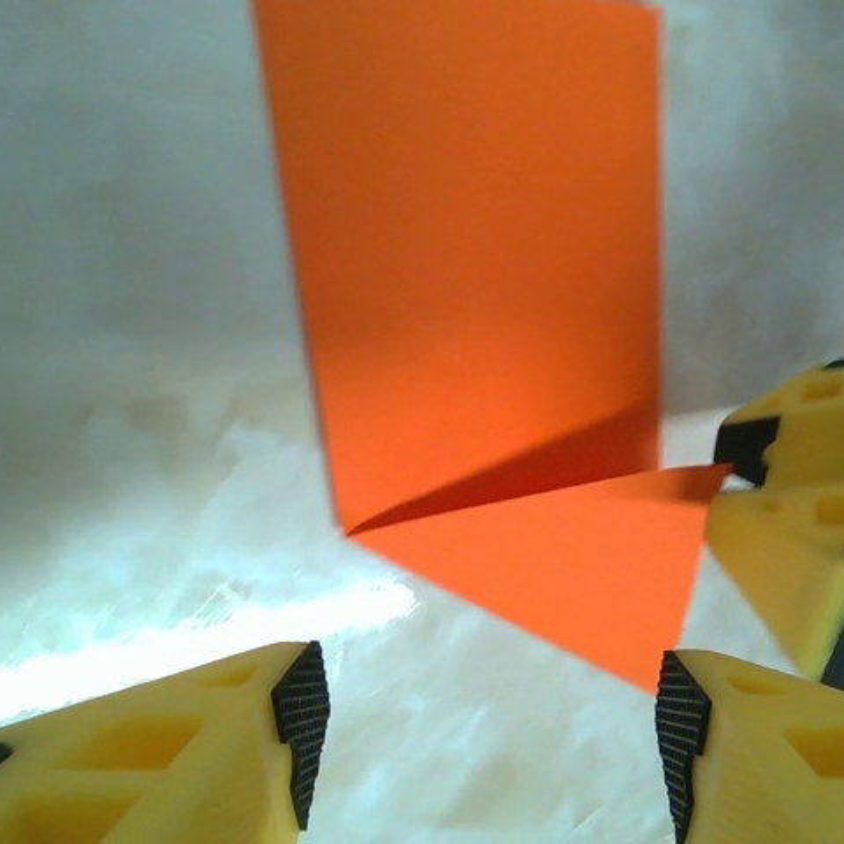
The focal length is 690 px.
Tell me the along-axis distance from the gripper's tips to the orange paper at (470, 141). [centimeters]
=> about 8.4cm
